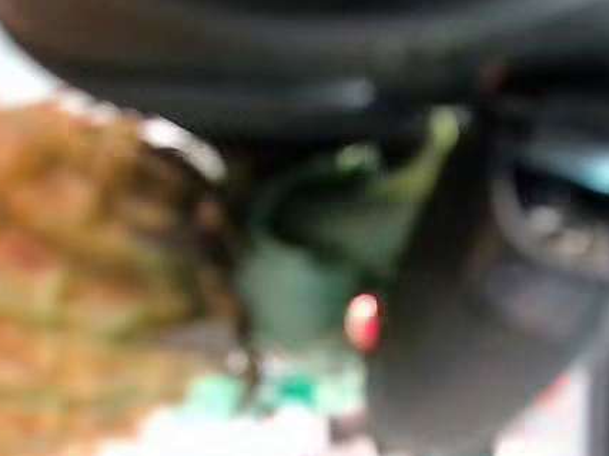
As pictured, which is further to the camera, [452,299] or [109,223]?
[109,223]

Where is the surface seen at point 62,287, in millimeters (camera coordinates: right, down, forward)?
(-47, 12, 92)

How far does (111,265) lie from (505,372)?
7.9cm

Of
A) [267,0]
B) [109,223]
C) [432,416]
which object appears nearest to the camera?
[267,0]

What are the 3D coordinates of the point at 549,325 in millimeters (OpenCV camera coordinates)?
(29, 11, 48)

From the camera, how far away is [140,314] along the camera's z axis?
9.7 centimetres

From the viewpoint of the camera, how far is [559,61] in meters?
0.05

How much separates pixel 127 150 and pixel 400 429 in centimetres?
8.4

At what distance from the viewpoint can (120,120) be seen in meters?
0.11

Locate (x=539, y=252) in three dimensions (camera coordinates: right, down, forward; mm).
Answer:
(25, 2, 43)

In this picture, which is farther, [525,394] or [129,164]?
[129,164]

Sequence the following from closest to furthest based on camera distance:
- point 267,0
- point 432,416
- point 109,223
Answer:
point 267,0 → point 432,416 → point 109,223

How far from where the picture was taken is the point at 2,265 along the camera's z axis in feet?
0.29

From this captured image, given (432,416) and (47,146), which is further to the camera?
(47,146)

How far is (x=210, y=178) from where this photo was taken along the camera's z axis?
106mm

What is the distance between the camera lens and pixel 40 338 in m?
0.09

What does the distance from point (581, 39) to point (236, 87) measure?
39 mm

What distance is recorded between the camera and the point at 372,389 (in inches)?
3.14

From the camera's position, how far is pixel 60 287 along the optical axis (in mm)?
92

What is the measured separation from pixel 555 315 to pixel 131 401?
9.4 cm

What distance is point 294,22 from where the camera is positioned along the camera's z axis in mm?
49

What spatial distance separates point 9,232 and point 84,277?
0.050 ft
